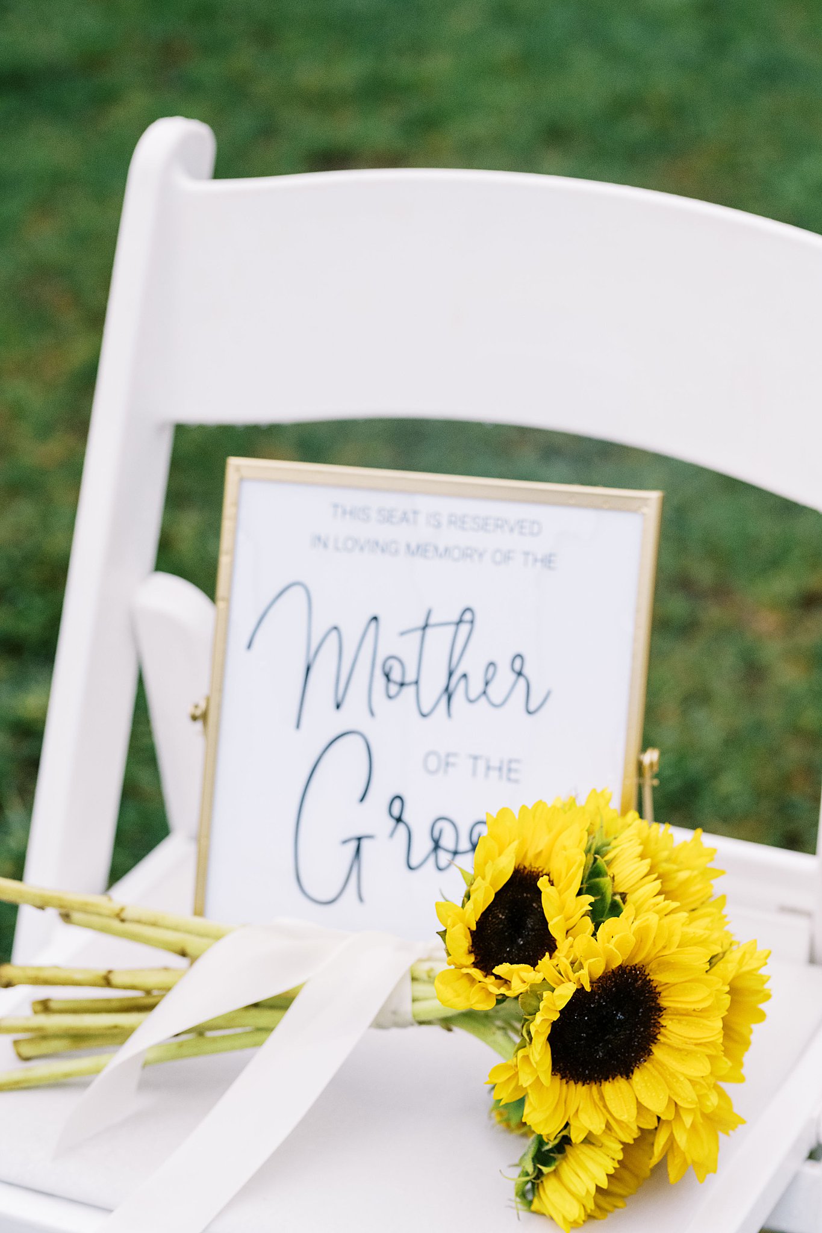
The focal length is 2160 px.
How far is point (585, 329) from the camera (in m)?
1.160
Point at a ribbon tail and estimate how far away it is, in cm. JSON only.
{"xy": [203, 1002], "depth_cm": 98.4}
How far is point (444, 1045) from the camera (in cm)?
105.8
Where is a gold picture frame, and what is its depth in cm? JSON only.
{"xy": [450, 491], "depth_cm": 108.5}
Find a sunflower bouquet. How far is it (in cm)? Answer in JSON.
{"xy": [601, 999], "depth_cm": 89.3}
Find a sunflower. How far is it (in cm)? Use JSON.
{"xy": [618, 1031], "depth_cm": 89.1}
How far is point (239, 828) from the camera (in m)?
1.098
